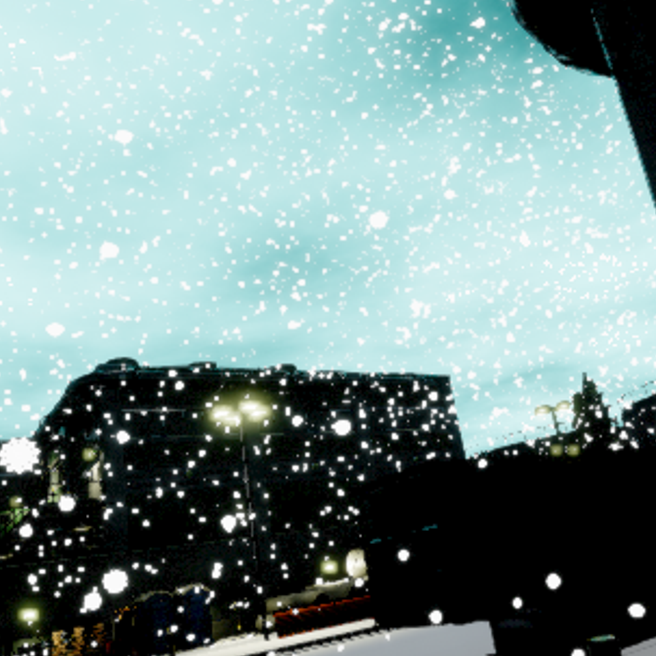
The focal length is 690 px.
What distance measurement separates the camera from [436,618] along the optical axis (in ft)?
29.6

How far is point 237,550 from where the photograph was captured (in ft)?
125

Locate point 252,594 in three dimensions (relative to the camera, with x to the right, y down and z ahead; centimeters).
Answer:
(-405, 1487, 3772)

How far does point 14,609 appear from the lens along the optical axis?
32.0 meters

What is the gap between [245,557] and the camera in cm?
3822

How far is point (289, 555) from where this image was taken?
39521mm

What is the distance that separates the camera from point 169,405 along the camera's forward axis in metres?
39.4

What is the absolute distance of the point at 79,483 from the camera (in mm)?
41621

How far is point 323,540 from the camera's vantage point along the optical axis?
41.0 meters

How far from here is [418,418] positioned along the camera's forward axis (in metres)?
48.4

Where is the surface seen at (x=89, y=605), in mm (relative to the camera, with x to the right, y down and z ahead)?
(-1077, 1287, 3180)
